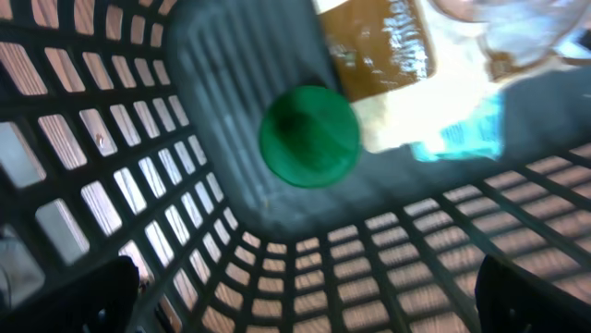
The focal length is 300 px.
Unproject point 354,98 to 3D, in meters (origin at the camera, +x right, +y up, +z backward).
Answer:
(0.044, 0.053, -0.231)

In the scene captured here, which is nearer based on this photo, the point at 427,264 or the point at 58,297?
the point at 58,297

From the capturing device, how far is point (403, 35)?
20.2 centimetres

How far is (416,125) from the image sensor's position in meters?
0.224

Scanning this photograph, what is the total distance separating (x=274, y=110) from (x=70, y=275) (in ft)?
0.417

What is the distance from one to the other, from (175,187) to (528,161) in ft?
0.957

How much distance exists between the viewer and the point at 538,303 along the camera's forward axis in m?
0.067

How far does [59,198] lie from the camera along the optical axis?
0.415 ft

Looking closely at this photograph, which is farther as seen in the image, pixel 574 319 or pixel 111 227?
pixel 111 227

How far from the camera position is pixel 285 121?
185mm

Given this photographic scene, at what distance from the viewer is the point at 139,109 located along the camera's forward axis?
19.7cm

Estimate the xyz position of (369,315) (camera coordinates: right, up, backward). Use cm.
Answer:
(4.5, -9.1, -18.3)

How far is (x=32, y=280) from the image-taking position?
10.8 centimetres

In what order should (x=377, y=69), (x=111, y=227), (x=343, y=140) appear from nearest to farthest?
(x=111, y=227) → (x=343, y=140) → (x=377, y=69)

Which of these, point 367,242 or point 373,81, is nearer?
point 373,81

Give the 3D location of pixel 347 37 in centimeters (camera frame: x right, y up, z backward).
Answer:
(3.6, 9.4, -21.6)

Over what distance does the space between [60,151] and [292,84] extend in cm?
17.6

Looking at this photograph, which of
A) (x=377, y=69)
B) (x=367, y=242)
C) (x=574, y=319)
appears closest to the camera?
(x=574, y=319)

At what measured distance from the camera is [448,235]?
0.720 ft

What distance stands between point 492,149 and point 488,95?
4.6 centimetres

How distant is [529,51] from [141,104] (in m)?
0.284

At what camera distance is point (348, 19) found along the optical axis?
0.210 metres

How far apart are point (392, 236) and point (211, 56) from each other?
21.3cm
